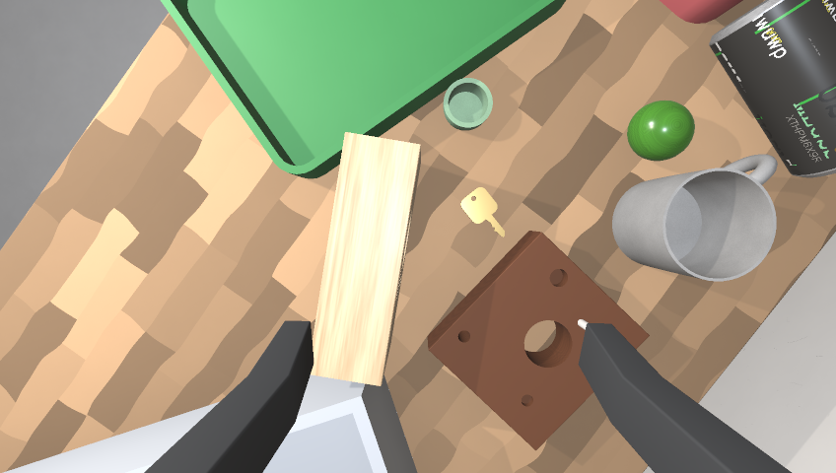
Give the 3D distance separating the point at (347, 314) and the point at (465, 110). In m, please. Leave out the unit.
0.179

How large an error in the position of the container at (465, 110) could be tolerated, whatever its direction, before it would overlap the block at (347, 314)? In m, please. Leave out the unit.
0.036

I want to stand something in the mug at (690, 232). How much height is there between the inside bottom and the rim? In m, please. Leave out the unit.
0.066

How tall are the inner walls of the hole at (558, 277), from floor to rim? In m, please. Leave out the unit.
0.011

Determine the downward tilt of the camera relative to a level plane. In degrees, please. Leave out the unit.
87

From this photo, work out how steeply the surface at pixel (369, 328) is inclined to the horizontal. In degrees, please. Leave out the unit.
0

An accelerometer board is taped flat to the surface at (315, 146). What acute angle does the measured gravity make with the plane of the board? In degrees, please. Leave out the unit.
90

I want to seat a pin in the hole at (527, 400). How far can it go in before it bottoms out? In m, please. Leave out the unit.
0.005

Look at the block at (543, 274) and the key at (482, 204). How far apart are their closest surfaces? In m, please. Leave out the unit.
0.011

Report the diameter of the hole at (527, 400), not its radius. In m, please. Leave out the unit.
0.009

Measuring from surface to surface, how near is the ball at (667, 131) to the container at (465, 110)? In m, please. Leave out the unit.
0.102

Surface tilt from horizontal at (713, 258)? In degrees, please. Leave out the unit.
89

